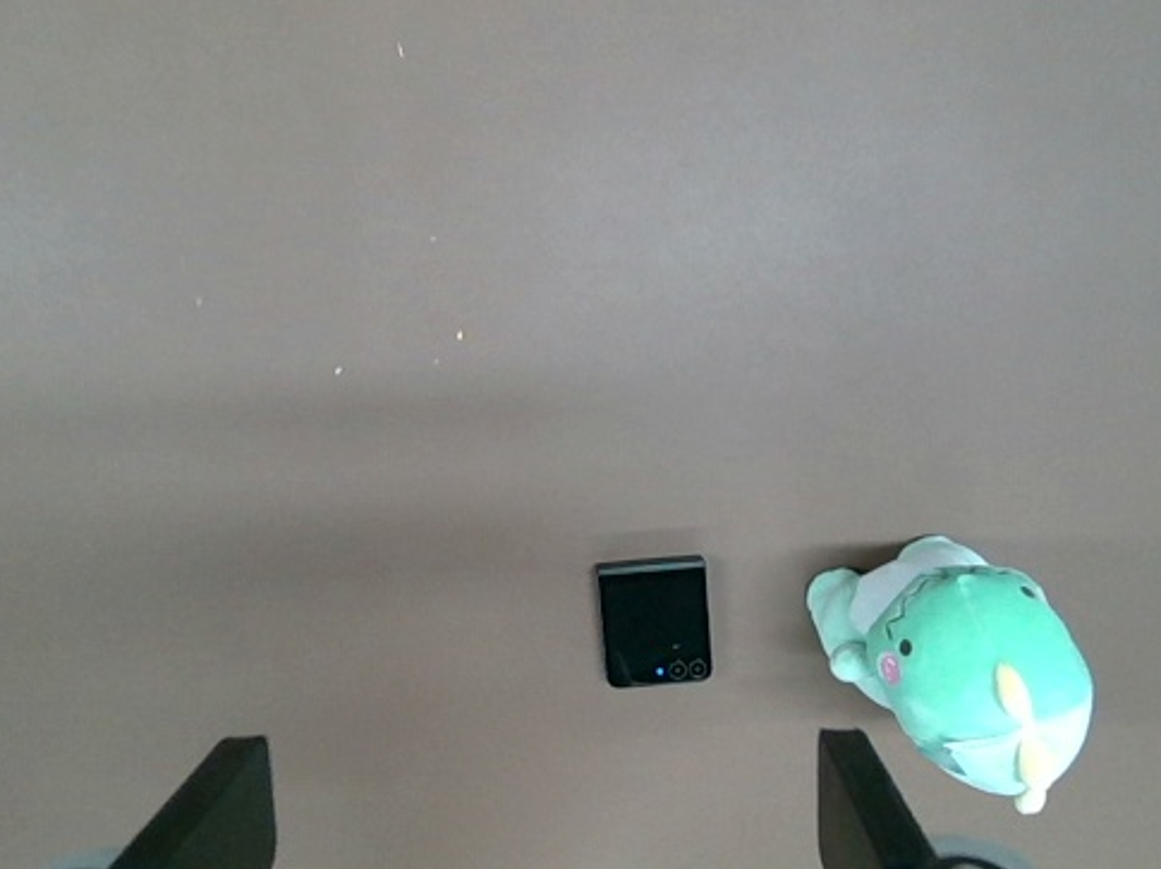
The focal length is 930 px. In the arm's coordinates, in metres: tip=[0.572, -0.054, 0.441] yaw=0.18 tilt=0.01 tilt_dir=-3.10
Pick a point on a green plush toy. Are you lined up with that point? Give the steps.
Green plush toy: pixel (958, 664)
Spot straight below the gripper: (592, 427)
Gap right in the image ≈ 0.178 m
Gap up in the image ≈ -0.093 m
Image right, in the arm's axes = (cos(yaw), sin(yaw)) = (cos(0.18), sin(0.18)) = (0.984, 0.179)
Image up, in the arm's axes = (-sin(yaw), cos(yaw)) = (-0.179, 0.984)
Move = gap right × image right + gap up × image up = 0.178 × (0.984, 0.179) + (-0.093) × (-0.179, 0.984) = (0.192, -0.060) m
Goal = tip + move = (0.572, -0.054) + (0.192, -0.060) = (0.764, -0.114) m
Length of the move = √(0.192² + (-0.060)²) = 0.201 m
Lined up (within 0.02 m)? 0.201 ≥ 0.02, so no
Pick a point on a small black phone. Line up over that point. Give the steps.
Small black phone: pixel (657, 621)
Spot straight below the gripper: (592, 427)
Gap right in the image ≈ 0.041 m
Gap up in the image ≈ -0.126 m
Image right, in the arm's axes = (cos(yaw), sin(yaw)) = (cos(0.18), sin(0.18)) = (0.984, 0.179)
Image up, in the arm's axes = (-sin(yaw), cos(yaw)) = (-0.179, 0.984)
Move = gap right × image right + gap up × image up = 0.041 × (0.984, 0.179) + (-0.126) × (-0.179, 0.984) = (0.063, -0.117) m
Goal = tip + move = (0.572, -0.054) + (0.063, -0.117) = (0.635, -0.171) m
Length of the move = √(0.063² + (-0.117)²) = 0.133 m
Lined up before moving (within 0.02 m)? 0.133 ≥ 0.02, so no
